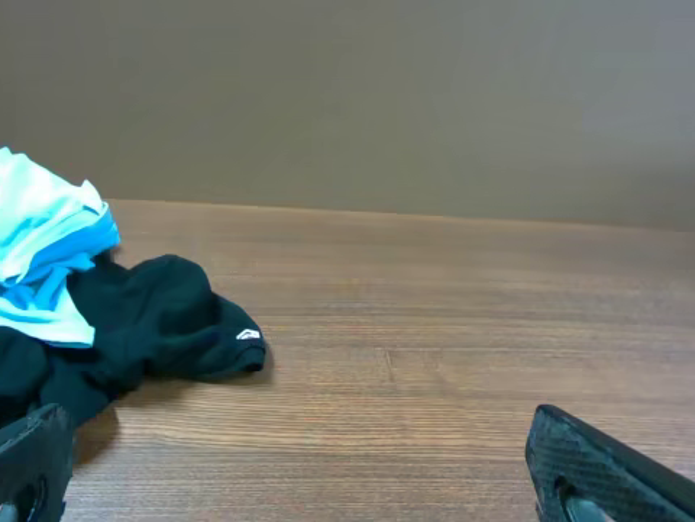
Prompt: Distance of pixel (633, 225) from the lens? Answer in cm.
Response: 67.9 cm

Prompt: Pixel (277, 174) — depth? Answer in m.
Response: 0.599 m

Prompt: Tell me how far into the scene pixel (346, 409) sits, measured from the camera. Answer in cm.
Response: 32.6 cm

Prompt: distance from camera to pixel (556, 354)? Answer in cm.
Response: 40.6 cm

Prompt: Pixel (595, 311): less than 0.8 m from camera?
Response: yes

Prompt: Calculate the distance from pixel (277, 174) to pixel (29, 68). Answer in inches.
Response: 12.3 in

